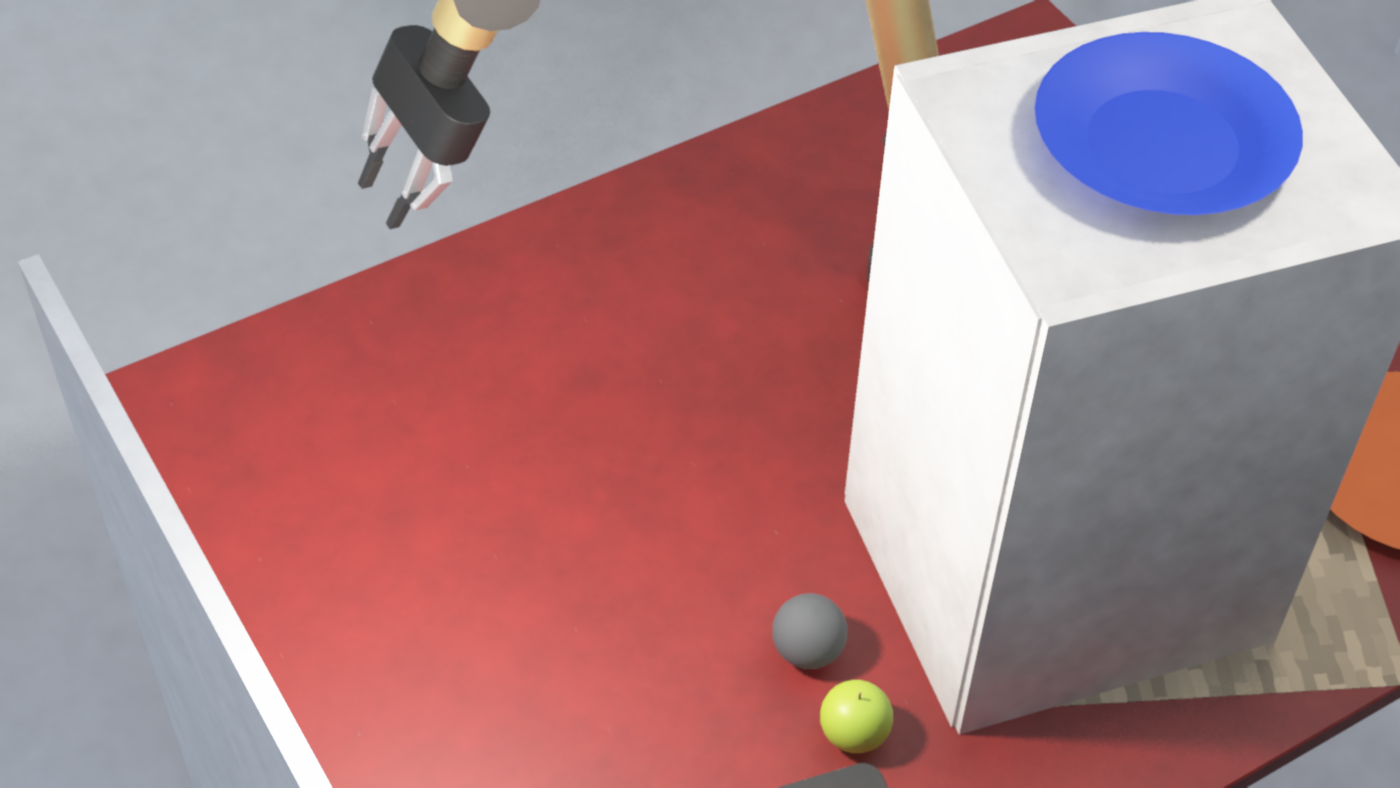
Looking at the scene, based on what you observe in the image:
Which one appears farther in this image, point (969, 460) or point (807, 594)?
point (807, 594)

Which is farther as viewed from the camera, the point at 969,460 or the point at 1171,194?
the point at 969,460

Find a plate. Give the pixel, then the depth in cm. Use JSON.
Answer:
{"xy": [1169, 123], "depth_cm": 156.1}

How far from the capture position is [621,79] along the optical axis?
12.061ft

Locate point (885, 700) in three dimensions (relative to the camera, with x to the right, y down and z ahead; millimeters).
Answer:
(159, 263, 1813)

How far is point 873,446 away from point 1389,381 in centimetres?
57.6

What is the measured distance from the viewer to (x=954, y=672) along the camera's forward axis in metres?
1.81

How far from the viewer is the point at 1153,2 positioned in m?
3.83

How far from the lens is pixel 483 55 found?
3709 millimetres

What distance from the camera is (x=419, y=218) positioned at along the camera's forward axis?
345.2 cm

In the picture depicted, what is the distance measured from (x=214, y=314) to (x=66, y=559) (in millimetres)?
491

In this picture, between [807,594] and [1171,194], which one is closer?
[1171,194]

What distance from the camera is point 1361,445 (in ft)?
6.75

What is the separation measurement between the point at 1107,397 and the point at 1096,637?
343mm

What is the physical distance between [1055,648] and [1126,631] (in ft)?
0.22

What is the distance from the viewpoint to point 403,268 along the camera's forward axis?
7.191 ft

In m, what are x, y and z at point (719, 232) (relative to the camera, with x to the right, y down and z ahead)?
(0.021, -0.171, 2.233)

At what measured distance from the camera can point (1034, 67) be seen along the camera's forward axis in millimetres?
1604
